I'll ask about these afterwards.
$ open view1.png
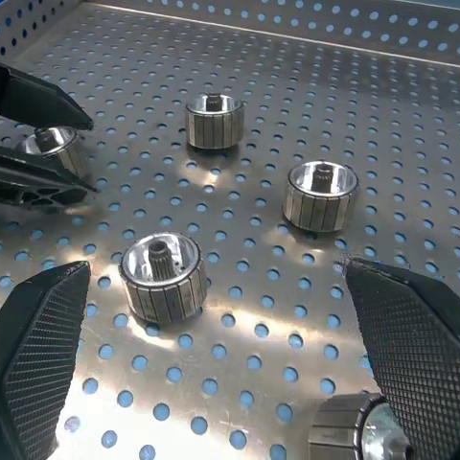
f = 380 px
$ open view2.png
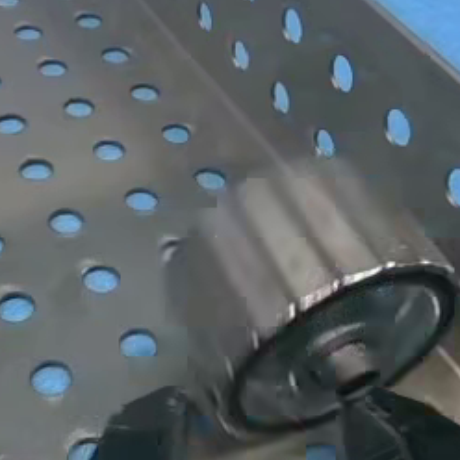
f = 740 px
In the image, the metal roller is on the right.
